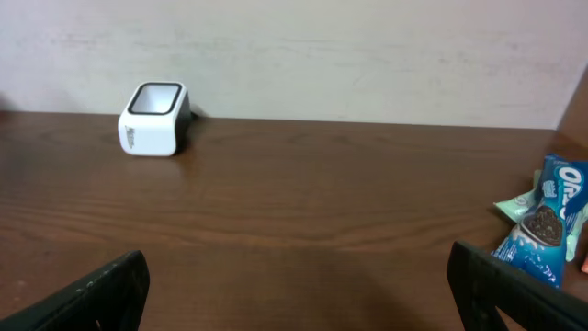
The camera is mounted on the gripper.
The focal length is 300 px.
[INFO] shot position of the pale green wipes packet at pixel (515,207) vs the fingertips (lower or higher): higher
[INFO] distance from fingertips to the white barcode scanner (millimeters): 426
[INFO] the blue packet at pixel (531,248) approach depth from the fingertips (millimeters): 157
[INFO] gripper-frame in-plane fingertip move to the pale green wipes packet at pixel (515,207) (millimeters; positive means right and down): 262, 118
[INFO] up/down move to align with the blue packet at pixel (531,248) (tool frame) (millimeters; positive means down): 122
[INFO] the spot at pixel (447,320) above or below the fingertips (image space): below
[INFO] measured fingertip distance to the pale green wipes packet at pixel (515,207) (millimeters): 365
